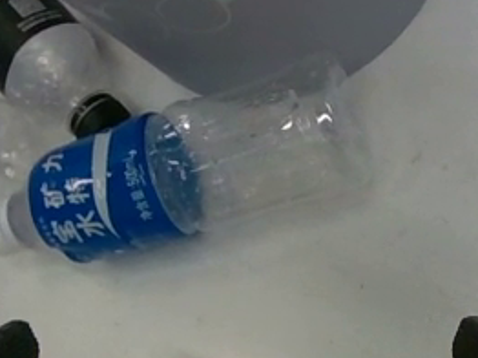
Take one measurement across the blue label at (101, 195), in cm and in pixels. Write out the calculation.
Actual size ≈ 5.6 cm
Edge pixels: (87, 140), (116, 251)
Size in the image = √((116 - 87)² + (251 - 140)²) = 115 px
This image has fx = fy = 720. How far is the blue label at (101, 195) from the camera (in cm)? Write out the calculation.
Depth = focal length · actual size / size in the image = 720 · 5.6 / 115 = 35.1 cm
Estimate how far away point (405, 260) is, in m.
0.337
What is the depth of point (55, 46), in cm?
38.8
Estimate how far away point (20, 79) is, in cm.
39.4
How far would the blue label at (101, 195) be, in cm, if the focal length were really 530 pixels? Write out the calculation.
Depth = focal length · actual size / size in the image = 530 · 5.6 / 115 = 25.8 cm
